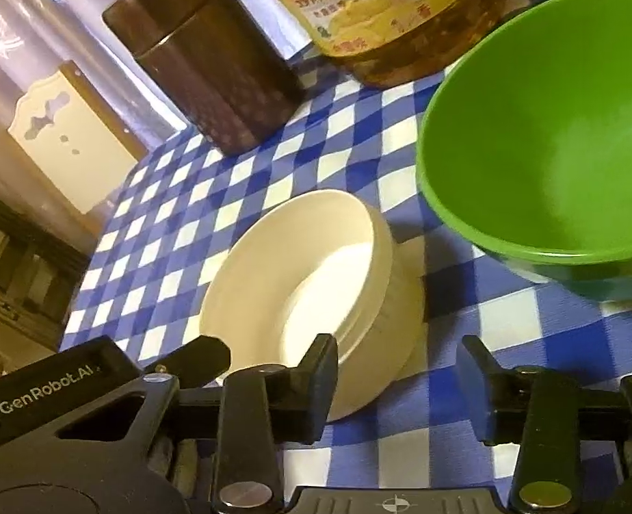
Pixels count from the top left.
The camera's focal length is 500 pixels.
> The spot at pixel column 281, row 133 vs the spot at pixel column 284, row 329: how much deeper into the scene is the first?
Around 6.6in.
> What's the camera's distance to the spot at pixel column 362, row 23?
Around 13.1in.
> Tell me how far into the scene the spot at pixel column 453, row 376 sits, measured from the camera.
Around 8.4in.
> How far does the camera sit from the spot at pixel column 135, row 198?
Around 23.8in.
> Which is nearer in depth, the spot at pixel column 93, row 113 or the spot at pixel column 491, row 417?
The spot at pixel column 491, row 417.
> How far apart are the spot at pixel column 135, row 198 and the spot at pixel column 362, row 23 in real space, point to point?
Around 15.1in.
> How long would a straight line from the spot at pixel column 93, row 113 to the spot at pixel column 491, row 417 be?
Around 54.1in.
